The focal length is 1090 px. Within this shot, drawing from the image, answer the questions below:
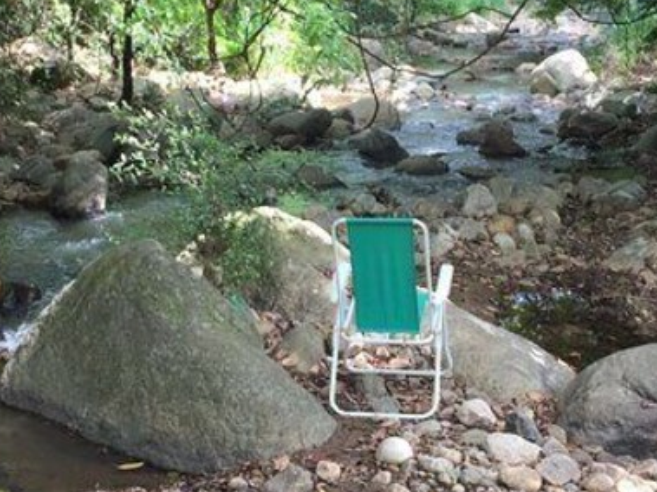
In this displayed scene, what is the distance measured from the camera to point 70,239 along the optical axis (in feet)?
30.5

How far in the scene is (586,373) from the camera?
5.47 meters

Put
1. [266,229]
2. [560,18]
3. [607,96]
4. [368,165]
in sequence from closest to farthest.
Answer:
[266,229]
[368,165]
[607,96]
[560,18]

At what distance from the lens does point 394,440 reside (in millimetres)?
4939

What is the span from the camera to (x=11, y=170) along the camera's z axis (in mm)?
11135

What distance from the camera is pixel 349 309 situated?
18.1 feet

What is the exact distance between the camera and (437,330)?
5.20 meters

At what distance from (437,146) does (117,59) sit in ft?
14.9

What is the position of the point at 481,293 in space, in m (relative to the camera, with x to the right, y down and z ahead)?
(1.07, 0.33, 7.64)

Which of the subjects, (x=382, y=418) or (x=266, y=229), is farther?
(x=266, y=229)

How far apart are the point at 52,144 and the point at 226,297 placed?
676cm

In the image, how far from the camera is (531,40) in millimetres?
21558

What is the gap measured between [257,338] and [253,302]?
2.54ft

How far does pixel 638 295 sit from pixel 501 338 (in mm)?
2064

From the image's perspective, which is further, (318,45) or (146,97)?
(146,97)

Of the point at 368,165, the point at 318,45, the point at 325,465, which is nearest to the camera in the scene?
the point at 325,465

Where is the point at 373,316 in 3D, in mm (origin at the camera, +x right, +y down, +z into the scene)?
(223, 342, 5348)

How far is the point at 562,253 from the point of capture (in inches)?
338

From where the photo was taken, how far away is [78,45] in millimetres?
15402

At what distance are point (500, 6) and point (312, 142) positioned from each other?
9.38 meters

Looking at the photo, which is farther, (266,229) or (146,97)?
(146,97)

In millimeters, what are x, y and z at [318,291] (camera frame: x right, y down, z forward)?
(-57, 265, 6359)

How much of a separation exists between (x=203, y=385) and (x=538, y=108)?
445 inches
